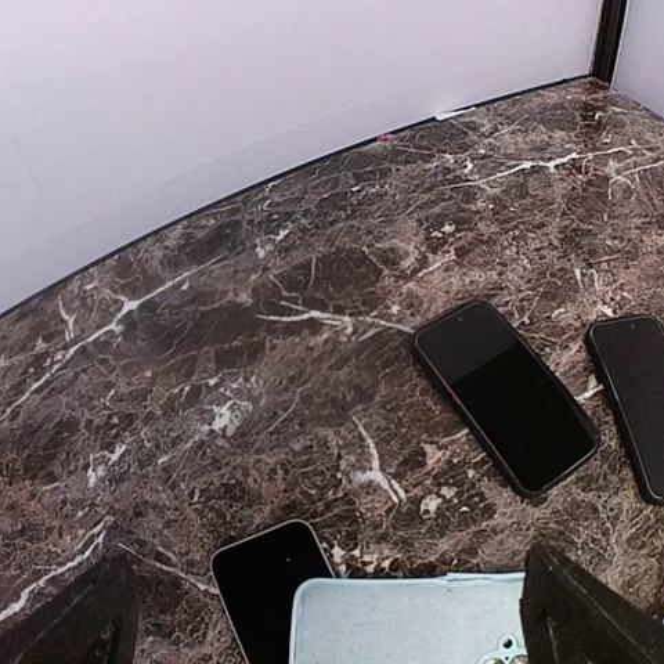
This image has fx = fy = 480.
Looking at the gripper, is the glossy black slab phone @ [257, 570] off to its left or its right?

Left.

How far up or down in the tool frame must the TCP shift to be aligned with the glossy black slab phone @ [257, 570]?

Down 15.5 cm.

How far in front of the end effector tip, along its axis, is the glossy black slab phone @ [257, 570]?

Around 12.3 cm.

